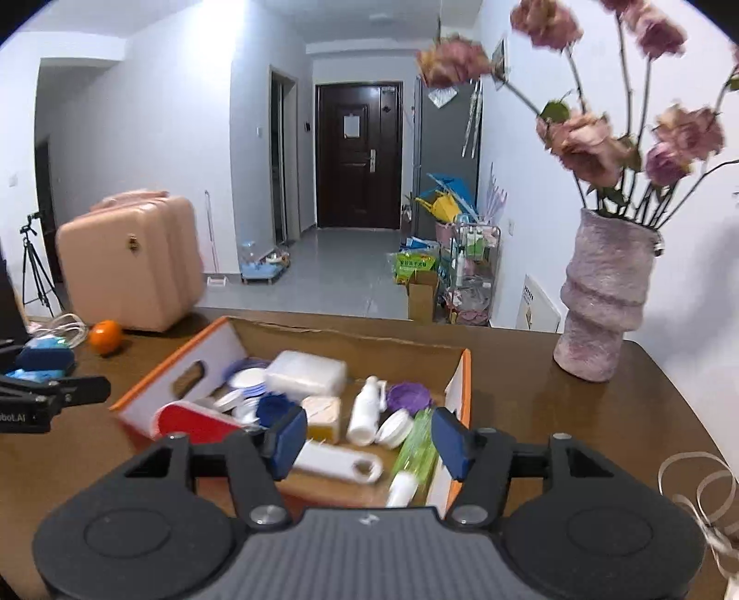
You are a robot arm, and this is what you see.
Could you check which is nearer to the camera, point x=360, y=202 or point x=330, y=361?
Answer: Point x=330, y=361.
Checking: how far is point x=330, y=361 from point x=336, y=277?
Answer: 2.66 metres.
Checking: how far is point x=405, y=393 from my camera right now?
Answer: 0.39 metres.
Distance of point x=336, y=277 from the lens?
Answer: 3.02 metres.
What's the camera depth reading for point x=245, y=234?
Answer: 2.90 metres.
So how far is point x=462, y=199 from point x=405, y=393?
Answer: 2.22 metres.
